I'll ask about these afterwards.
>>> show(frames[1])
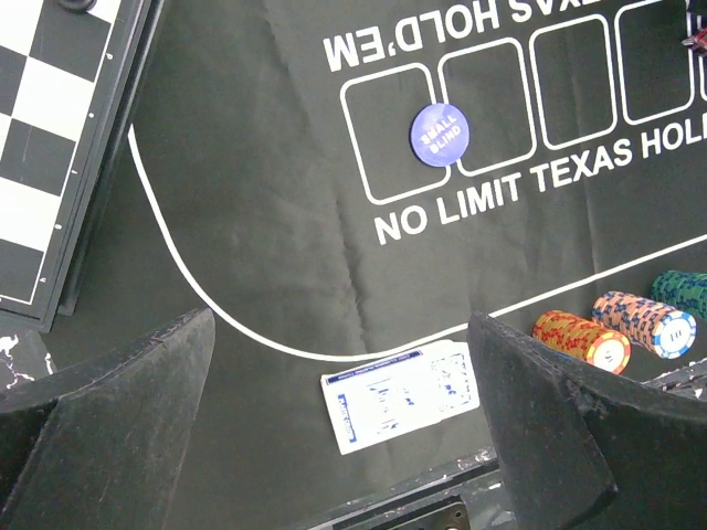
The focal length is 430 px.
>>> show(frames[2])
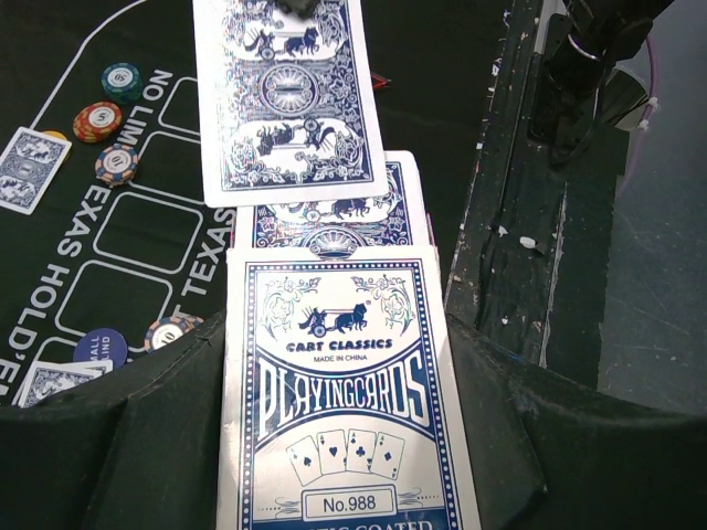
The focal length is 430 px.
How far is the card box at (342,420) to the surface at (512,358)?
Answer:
about 1.8 in
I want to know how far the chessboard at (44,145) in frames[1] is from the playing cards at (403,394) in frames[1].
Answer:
about 12.1 in
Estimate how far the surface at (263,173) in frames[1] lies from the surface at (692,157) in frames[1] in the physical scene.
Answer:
about 15.2 in
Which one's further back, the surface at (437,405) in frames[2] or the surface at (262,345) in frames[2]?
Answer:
the surface at (262,345) in frames[2]
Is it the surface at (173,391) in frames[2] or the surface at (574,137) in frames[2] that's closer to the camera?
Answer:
the surface at (173,391) in frames[2]
